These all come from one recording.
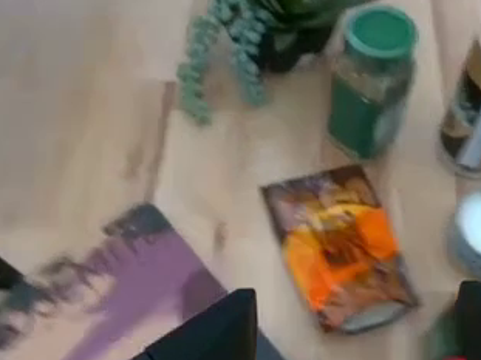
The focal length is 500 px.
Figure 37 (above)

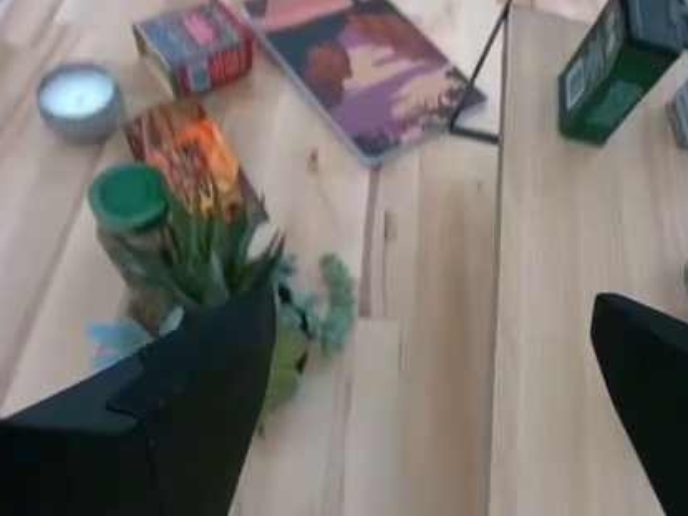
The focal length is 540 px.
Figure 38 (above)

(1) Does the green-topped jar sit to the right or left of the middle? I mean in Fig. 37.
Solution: right
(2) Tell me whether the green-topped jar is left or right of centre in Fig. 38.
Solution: left
